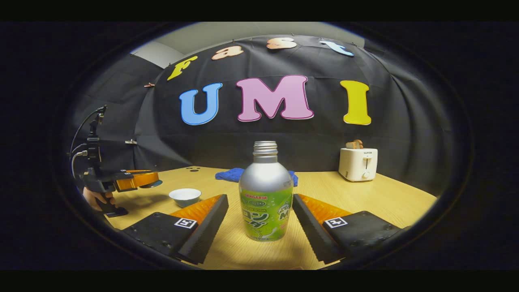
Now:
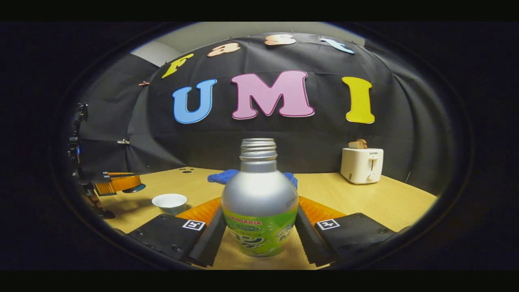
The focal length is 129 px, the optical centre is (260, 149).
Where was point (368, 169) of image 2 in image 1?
[363, 168]
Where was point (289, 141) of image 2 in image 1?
[290, 142]
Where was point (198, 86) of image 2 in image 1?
[204, 89]
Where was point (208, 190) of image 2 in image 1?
[216, 187]
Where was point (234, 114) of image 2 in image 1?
[239, 117]
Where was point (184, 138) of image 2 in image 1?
[191, 138]
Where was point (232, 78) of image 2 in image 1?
[237, 83]
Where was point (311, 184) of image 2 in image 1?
[310, 181]
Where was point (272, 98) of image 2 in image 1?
[274, 101]
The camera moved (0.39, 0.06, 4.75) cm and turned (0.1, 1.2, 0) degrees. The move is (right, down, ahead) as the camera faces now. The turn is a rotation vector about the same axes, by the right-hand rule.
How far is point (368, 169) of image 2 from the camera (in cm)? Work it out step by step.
In image 1: (363, 168)
Lens distortion: too large to triangulate
Estimated depth ≈ 31.5 cm
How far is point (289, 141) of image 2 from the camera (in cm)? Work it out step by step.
In image 1: (290, 142)
Lens distortion: small
With the camera's turn undone = (290, 142) rotated by (-0.1, -1.2, 0) degrees = (287, 142)
Shift in x = 287 - 289 = -2 px, too small to triangulate
Estimated depth ≈ 56.0 cm
